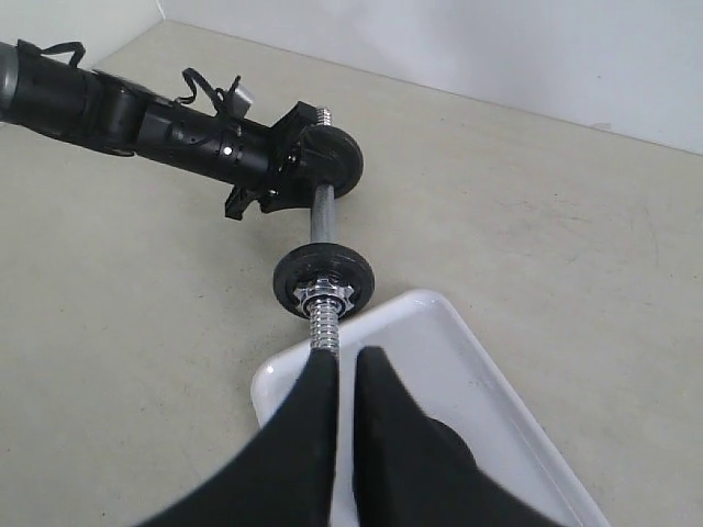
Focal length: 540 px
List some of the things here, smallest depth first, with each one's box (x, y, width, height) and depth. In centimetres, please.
1. black weight plate: [274, 243, 101, 75]; 45.4 cm
2. white tray: [252, 290, 358, 237]; 47.4 cm

